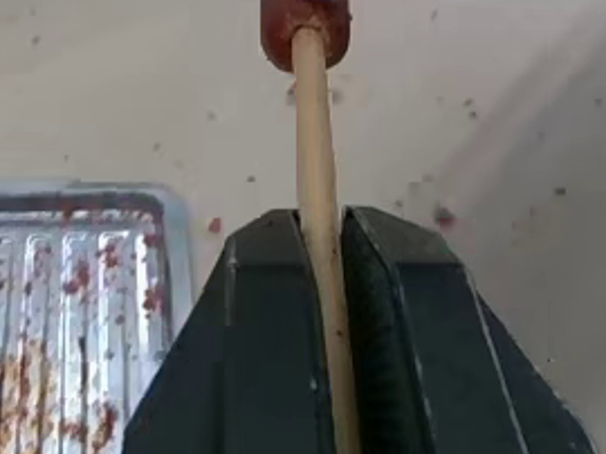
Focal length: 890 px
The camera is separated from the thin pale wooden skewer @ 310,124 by 0.112 metres.
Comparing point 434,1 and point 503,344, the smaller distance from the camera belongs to point 503,344.
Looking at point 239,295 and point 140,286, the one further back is point 140,286.
